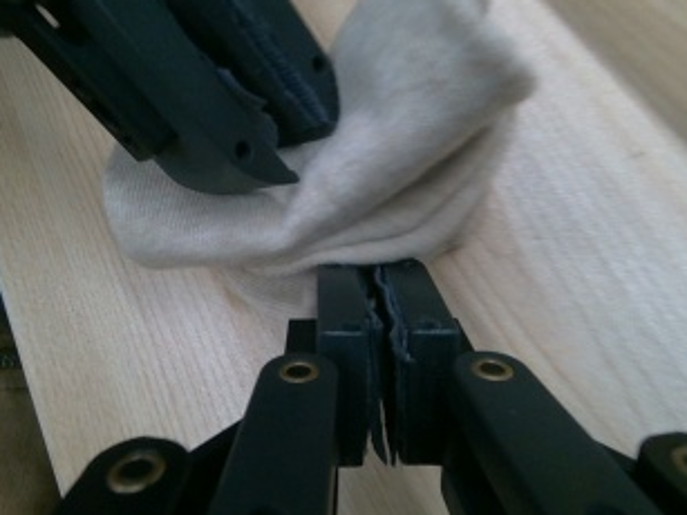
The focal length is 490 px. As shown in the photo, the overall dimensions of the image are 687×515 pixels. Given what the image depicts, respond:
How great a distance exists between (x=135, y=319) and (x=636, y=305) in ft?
0.389

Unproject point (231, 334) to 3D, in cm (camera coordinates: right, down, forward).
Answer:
(-2.8, 1.9, 11.9)

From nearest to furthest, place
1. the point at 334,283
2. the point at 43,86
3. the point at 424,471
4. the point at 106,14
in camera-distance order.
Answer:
the point at 106,14
the point at 334,283
the point at 424,471
the point at 43,86

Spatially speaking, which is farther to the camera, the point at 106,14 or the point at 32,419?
the point at 32,419

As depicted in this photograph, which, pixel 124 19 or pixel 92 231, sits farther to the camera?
pixel 92 231

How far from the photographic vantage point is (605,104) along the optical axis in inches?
4.75

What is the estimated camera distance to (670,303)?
0.348 feet

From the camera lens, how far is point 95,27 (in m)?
0.063

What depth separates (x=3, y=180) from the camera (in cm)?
14.3

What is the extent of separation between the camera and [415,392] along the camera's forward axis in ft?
0.228

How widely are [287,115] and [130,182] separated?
0.115ft

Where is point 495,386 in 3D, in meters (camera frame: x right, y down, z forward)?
(0.019, 0.016, 0.061)

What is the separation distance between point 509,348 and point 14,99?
0.539 ft

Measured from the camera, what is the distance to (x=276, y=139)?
0.295ft

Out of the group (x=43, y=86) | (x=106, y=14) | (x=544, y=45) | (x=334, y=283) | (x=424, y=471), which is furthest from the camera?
(x=43, y=86)

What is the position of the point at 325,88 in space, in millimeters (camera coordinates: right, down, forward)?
(-3, -30, 86)

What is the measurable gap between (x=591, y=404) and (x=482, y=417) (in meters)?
0.060

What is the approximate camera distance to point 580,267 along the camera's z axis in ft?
0.363

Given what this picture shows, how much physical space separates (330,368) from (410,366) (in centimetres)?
1.2

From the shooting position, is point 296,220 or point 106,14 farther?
point 296,220

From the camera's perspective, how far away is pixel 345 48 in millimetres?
87

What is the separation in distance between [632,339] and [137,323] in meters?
0.116

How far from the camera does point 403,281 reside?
0.273 ft
